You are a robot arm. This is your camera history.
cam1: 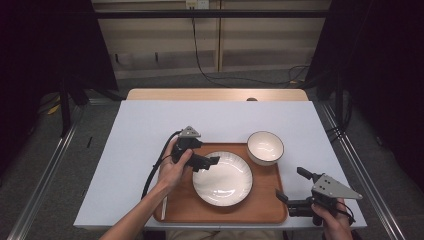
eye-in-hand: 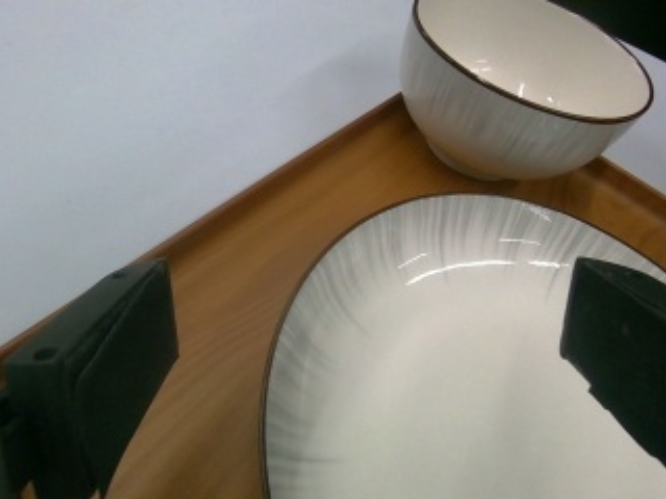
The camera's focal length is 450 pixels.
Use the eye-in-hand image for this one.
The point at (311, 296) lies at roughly 141 millimetres from the camera.
